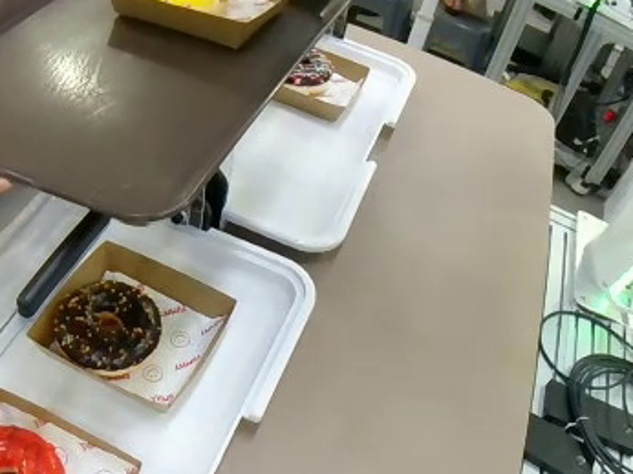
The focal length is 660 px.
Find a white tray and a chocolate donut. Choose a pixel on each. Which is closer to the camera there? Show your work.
White tray: pixel (299, 171), depth ≈ 76.4 cm
Chocolate donut: pixel (107, 326), depth ≈ 55.8 cm
Compare the depths: 55.8 < 76.4
Closer to the camera: chocolate donut
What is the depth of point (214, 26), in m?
0.517
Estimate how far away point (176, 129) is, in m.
0.456
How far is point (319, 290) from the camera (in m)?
0.674
